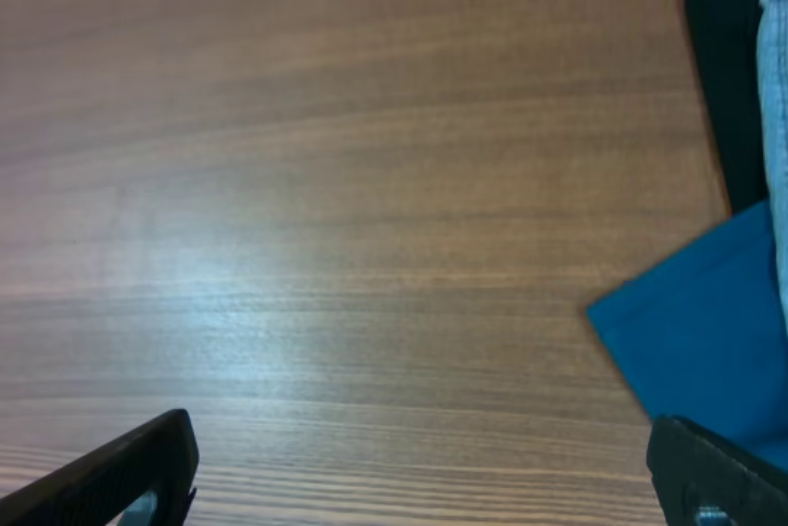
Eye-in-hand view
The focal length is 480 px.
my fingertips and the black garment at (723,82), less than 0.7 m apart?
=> yes
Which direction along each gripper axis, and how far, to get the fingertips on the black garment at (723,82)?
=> right: 0.207 m, up: 0.048 m, forward: 0.290 m
